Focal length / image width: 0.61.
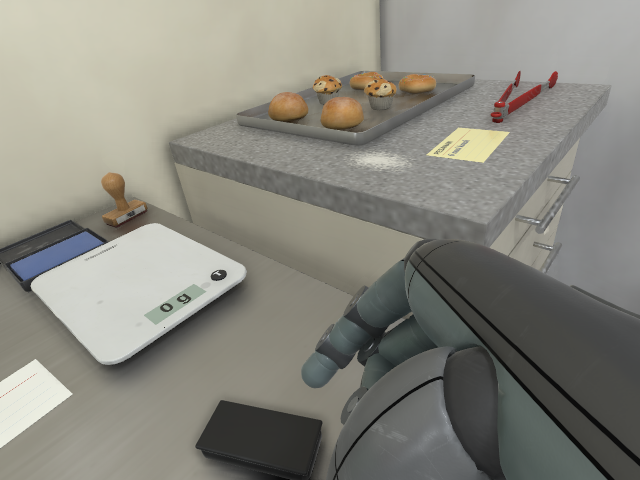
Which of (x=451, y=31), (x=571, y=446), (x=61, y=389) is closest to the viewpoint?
(x=571, y=446)

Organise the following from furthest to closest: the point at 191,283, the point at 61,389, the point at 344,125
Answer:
the point at 344,125
the point at 191,283
the point at 61,389

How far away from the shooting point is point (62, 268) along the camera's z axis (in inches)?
19.26

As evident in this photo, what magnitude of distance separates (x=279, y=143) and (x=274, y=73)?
1.003 ft

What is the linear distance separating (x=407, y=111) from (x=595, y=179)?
576 millimetres

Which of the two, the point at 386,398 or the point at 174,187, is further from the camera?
the point at 174,187

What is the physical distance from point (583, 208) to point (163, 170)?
0.974 metres

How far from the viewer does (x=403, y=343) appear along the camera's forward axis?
0.562 ft

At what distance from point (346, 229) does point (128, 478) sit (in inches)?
13.52

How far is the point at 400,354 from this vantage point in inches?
6.83

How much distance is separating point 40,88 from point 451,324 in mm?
677

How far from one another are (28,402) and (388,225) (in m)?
0.387

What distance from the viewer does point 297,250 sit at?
613 millimetres

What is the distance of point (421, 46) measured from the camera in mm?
1055

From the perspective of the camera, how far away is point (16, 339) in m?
0.414

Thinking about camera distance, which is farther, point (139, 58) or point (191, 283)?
point (139, 58)

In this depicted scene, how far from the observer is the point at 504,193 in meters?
0.427

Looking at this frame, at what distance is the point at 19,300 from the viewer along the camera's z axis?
1.549 ft

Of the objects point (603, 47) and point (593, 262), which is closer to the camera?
point (603, 47)

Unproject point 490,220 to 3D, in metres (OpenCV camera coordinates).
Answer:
(0.166, -0.019, 0.387)

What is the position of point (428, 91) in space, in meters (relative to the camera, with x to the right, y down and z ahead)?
(0.222, -0.304, 0.814)

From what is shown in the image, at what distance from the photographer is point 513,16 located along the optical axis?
89.0 centimetres

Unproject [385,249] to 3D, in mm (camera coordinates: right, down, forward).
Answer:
(80, 12, 487)
